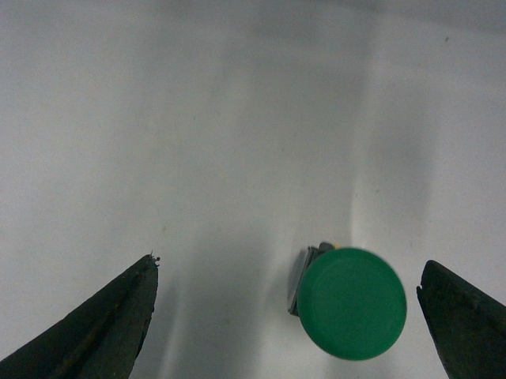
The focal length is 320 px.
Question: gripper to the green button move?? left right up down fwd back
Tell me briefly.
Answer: Head 2.3 centimetres to the right, 1.5 centimetres down and 0.2 centimetres back.

